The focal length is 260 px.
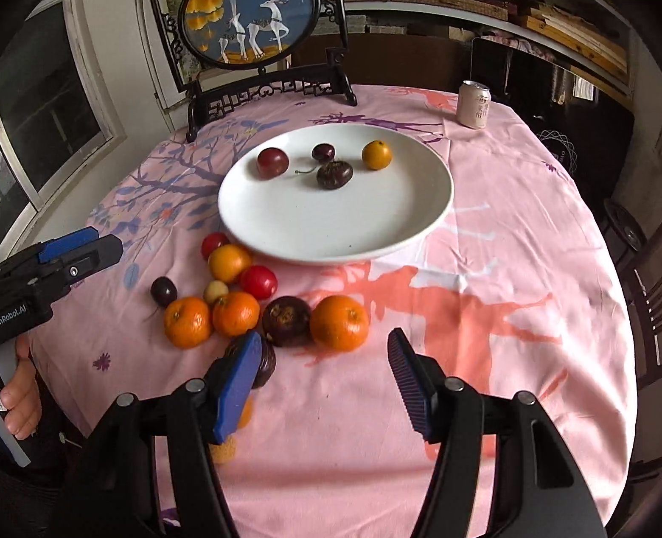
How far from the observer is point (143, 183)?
395 millimetres

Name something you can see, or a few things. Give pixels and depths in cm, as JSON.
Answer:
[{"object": "drink can", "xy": [474, 105], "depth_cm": 35.9}, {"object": "red plum", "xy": [272, 161], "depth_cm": 28.8}, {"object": "dark cherry", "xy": [163, 291], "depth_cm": 20.6}, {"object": "dark brown fruit", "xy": [334, 174], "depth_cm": 27.1}, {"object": "small orange", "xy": [376, 154], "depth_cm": 28.1}, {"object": "white plate", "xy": [287, 228], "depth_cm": 25.7}]

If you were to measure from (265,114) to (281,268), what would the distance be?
43.3 centimetres

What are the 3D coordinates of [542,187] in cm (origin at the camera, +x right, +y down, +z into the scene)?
(30.5, -11.6, 27.1)

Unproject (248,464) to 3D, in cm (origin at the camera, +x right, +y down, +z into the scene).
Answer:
(-5.5, 13.3, 13.5)

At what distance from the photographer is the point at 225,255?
0.698ft

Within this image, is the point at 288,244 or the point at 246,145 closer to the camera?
the point at 288,244

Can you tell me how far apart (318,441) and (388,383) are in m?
0.06

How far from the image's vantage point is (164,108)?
41.73 inches

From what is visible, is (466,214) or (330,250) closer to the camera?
(330,250)

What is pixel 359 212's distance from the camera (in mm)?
262

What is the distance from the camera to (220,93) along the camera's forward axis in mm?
466

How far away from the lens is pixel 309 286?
22.1cm

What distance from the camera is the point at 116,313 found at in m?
0.22

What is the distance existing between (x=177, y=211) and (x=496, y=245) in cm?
39.1

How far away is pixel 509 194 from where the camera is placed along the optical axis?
270 mm

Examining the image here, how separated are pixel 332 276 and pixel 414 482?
0.17 meters
